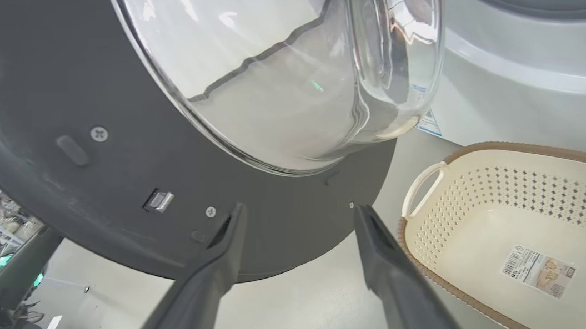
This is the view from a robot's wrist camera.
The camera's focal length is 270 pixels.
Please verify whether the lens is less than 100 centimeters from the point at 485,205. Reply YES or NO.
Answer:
YES
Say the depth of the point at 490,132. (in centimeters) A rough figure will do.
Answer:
48 centimeters
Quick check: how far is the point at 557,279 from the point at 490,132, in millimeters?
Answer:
253 millimeters
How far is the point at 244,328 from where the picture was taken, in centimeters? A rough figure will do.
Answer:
63 centimeters
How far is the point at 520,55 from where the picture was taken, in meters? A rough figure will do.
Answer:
0.36 meters
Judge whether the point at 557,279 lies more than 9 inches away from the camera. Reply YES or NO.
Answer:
YES
